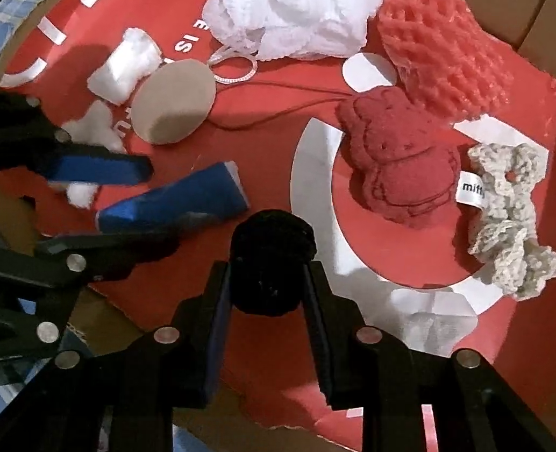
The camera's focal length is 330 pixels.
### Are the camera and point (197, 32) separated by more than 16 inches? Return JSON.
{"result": false}

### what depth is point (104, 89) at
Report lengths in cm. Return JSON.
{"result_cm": 16.9}

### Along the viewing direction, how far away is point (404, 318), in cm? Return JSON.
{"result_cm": 13.3}

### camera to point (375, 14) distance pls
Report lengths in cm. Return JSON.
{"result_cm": 13.5}

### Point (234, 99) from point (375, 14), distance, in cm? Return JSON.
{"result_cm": 8.9}

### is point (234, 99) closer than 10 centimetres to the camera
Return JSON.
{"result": false}

